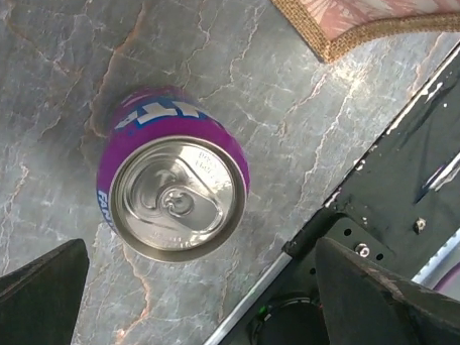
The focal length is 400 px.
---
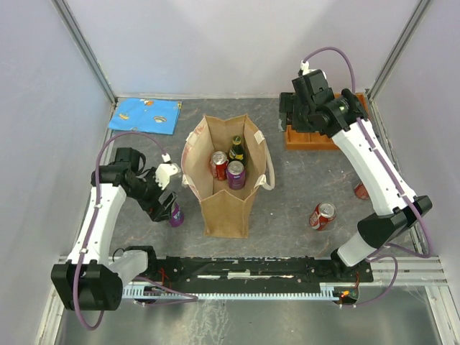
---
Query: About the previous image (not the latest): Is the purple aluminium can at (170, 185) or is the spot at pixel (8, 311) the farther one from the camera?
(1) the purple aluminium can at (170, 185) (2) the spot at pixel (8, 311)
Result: (1)
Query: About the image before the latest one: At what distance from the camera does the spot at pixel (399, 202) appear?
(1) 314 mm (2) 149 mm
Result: (1)
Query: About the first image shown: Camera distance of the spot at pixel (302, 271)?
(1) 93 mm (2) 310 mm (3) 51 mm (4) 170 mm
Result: (2)
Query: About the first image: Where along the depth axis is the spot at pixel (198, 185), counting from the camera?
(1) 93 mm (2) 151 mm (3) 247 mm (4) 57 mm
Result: (2)
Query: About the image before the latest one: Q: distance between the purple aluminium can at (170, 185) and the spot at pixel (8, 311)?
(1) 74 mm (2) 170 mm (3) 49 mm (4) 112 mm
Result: (1)
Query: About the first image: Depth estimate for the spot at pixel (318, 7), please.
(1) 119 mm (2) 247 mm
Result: (2)
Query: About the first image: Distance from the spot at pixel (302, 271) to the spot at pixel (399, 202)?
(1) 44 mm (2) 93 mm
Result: (2)
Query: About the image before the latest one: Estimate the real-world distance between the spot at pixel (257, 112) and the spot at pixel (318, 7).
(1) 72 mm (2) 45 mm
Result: (1)
